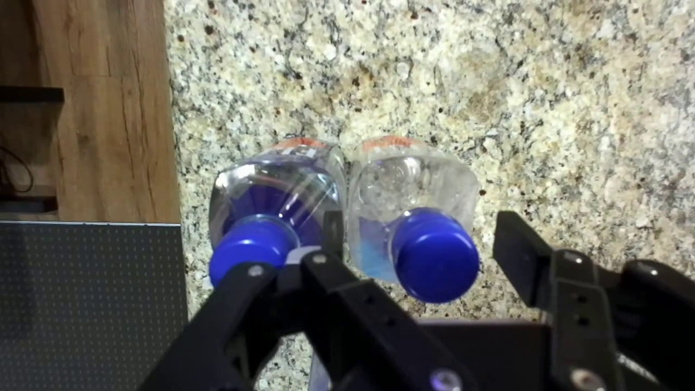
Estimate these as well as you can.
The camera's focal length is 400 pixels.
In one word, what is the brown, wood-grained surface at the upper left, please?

Floor

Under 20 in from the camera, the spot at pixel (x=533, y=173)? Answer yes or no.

yes

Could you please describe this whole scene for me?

Two clear plastic bottles with blue caps stand side by side on a speckled granite surface, seen from above. Black gripper parts reach in from the bottom of the photo. On the left there is a wood-look floor and a dark grey, dotted surface.

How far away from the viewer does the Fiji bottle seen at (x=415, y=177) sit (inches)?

6.9

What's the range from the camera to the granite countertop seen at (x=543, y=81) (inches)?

11.7

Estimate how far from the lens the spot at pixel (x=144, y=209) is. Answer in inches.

47.3

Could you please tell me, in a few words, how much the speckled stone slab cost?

Sorry, the photo can't show that.

